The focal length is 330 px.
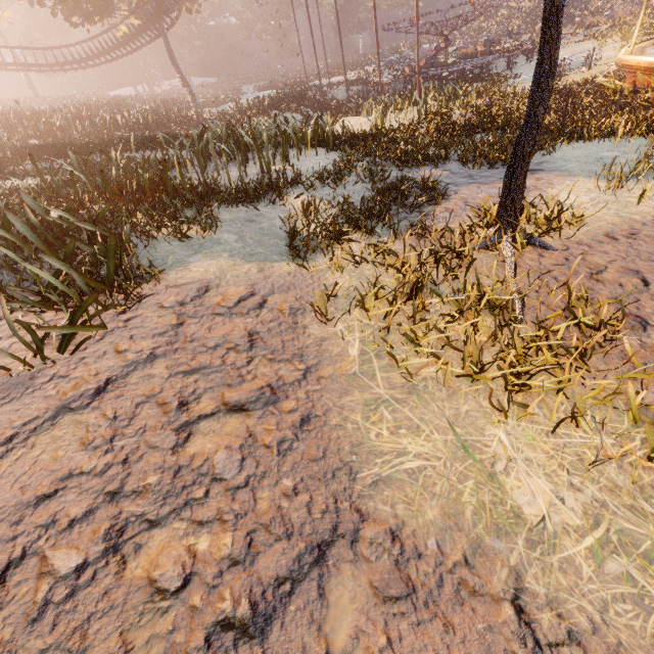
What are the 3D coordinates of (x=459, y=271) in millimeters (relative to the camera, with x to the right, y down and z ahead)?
(1665, -701, 4113)

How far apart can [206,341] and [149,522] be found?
5.40 feet

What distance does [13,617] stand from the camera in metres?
1.45

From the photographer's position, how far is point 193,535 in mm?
1759

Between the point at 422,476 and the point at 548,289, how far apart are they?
2757 millimetres

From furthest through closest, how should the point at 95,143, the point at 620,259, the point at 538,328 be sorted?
the point at 95,143
the point at 620,259
the point at 538,328

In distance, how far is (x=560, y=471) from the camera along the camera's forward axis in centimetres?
210

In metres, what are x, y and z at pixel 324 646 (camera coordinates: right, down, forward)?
(-0.01, 1.39, 1.42)

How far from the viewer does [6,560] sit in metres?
1.63

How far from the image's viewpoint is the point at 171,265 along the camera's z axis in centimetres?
445

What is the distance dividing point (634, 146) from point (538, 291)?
5.18 m

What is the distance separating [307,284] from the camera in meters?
4.06

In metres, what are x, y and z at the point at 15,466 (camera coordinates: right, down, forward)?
(-1.96, 0.88, 2.05)

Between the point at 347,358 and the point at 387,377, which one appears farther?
the point at 347,358

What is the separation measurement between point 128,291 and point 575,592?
4.58m

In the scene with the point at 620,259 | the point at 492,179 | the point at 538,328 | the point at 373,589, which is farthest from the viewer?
the point at 492,179

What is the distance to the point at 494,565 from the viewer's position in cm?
170

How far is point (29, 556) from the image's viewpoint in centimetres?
165

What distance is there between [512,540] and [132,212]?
7018 millimetres

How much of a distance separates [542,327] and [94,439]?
12.4 ft

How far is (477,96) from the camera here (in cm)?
1800

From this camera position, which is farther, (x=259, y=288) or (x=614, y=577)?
(x=259, y=288)

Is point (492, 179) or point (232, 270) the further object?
point (492, 179)
